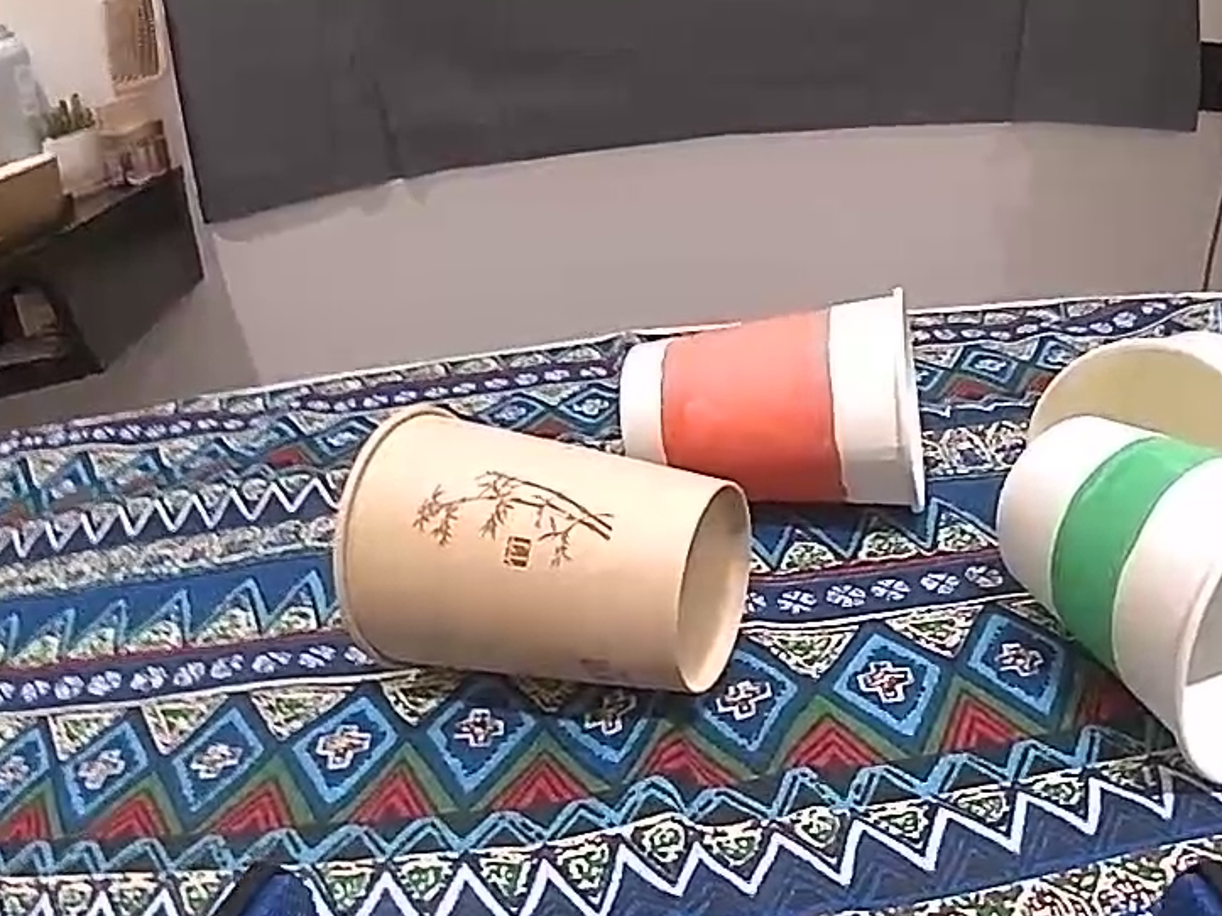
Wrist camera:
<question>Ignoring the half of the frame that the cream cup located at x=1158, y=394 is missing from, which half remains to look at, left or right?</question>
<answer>Right</answer>
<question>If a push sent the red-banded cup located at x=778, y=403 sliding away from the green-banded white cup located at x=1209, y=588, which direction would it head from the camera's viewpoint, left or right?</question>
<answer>Left</answer>
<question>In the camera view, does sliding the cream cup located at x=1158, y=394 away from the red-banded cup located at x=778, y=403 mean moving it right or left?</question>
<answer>Right</answer>
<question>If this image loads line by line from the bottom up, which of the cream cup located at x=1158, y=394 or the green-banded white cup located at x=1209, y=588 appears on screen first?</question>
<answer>The green-banded white cup</answer>
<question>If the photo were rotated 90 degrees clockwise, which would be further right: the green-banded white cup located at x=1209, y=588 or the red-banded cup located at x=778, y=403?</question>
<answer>The red-banded cup</answer>
